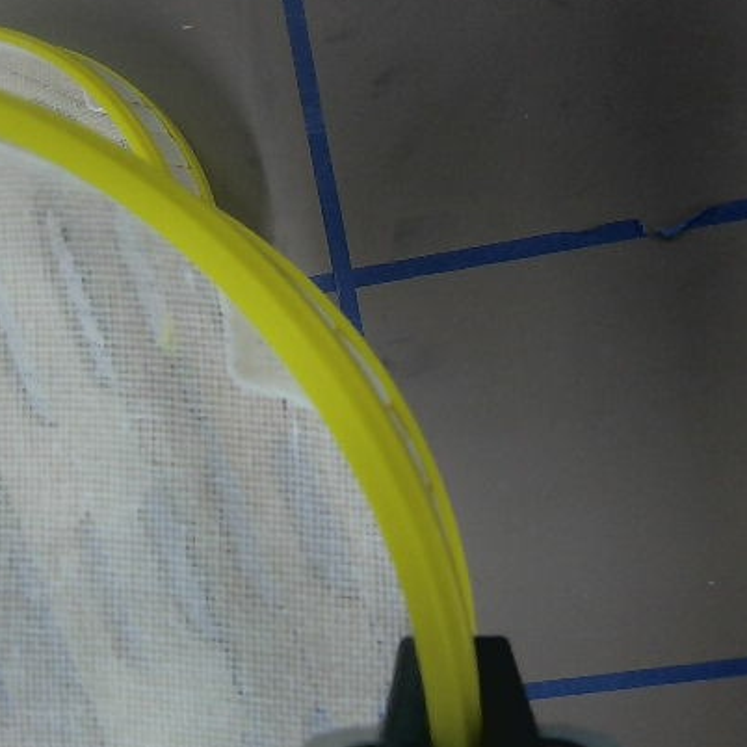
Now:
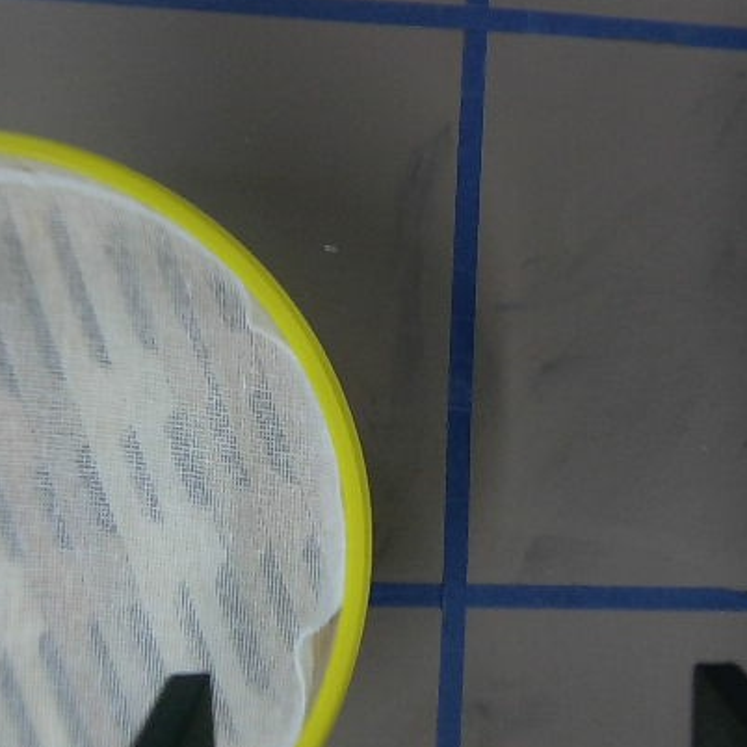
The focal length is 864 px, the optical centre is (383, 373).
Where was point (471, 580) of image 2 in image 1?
[354, 265]
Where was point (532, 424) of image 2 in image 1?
[377, 130]
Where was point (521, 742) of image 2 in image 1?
[421, 383]
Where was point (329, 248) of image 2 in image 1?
[186, 26]
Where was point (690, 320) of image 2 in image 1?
[492, 9]
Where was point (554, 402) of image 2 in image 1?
[391, 107]
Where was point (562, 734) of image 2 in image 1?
[452, 372]
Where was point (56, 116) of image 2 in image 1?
out of view
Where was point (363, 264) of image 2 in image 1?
[215, 32]
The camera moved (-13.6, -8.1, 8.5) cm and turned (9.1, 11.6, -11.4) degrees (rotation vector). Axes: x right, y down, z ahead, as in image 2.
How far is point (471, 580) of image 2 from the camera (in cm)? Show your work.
In image 1: (354, 265)
Lens distortion: small
With the camera's turn undone = (354, 265) rotated by (-9.1, -11.6, 11.4) degrees = (186, 380)
Disparity in x = 186 − 471 = -285 px
Pixels from centre = 186 − 383 = -197 px
Depth = (focal length × move right − pixels from centre × move ahead) ÷ disparity = (864 × (-13.6) − (-197) × 8.5) ÷ (-285) = (-11750.4 − (-1674.5)) ÷ (-285) = -10075.9 ÷ (-285) = 35.4 cm
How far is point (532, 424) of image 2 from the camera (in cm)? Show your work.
In image 1: (377, 130)
Lens distortion: small
With the camera's turn undone = (377, 130) rotated by (-9.1, -11.6, 11.4) degrees = (238, 256)
Disparity in x = 238 − 532 = -294 px
Pixels from centre = 238 − 383 = -145 px
Depth = (focal length × move right − pixels from centre × move ahead) ÷ disparity = (864 × (-13.6) − (-145) × 8.5) ÷ (-294) = (-11750.4 − (-1232.5)) ÷ (-294) = -10517.9 ÷ (-294) = 35.8 cm
